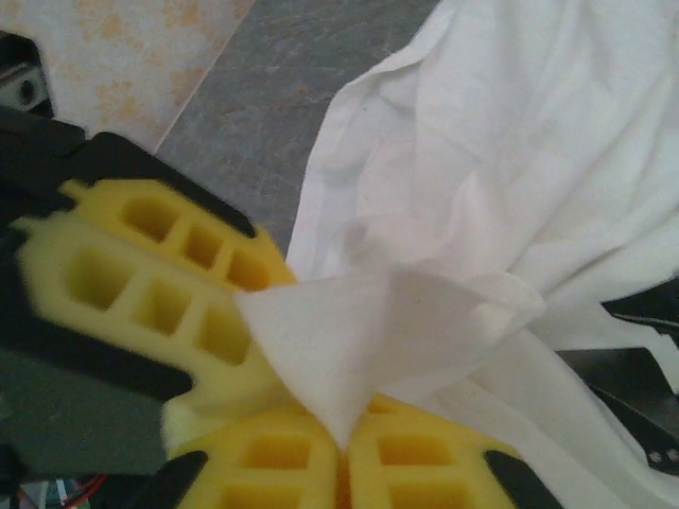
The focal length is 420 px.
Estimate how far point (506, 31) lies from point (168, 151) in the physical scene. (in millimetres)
396 mm
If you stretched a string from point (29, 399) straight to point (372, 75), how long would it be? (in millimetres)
That's roughly 315 mm.
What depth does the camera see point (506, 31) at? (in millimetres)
It's 185 mm away.
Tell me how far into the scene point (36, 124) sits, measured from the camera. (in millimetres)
Maybe 77 mm.
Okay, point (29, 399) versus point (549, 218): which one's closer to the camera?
point (29, 399)
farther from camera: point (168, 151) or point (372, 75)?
It would be point (168, 151).
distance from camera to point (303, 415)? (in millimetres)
75 mm or so.
